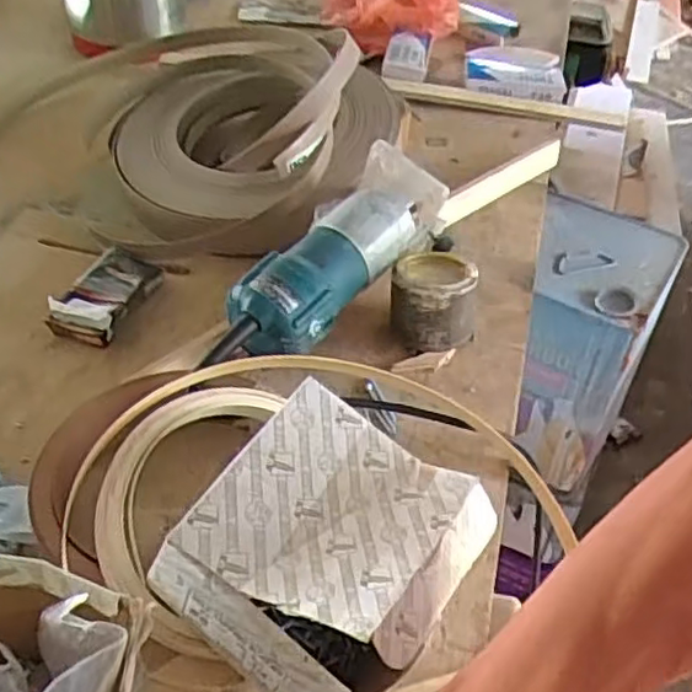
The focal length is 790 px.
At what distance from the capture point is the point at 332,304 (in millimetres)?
626

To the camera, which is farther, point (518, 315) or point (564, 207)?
point (564, 207)

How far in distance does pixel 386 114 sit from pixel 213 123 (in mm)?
201

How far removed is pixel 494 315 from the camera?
0.732 metres

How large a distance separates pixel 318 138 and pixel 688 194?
1.844m

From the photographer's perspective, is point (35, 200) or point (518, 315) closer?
point (518, 315)

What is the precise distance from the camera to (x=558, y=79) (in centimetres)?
100.8

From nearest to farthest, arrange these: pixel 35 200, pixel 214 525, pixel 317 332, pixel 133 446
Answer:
pixel 214 525, pixel 133 446, pixel 317 332, pixel 35 200

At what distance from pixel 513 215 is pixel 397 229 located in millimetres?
217

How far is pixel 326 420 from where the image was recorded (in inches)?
17.34

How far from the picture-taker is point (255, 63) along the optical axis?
33.94 inches

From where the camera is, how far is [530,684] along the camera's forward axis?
31.5 centimetres

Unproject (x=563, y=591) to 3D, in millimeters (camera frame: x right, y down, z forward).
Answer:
(91, 103, 328)

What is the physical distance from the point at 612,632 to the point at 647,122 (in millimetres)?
2245

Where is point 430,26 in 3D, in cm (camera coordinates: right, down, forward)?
(11.2, -42.3, 105.8)

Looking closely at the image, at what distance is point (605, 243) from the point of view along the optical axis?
42.26 inches

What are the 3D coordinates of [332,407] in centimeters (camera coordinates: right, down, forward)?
(-0.8, 3.4, 44.4)

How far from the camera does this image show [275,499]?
407 mm

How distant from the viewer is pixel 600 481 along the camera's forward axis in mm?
1658

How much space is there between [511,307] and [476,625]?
324 millimetres

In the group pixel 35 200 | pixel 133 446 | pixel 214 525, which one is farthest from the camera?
pixel 35 200

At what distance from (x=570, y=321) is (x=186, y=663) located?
25.73 inches

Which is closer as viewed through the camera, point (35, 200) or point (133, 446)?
point (133, 446)
